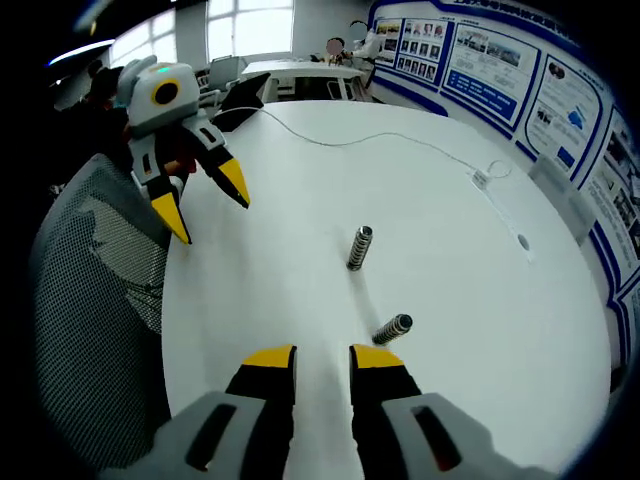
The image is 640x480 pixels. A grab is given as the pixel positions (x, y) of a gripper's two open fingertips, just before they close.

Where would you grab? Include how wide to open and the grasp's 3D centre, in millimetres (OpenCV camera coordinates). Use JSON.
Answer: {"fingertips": [[344, 245], [374, 252]], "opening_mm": 31, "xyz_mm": [35, 2, 207]}

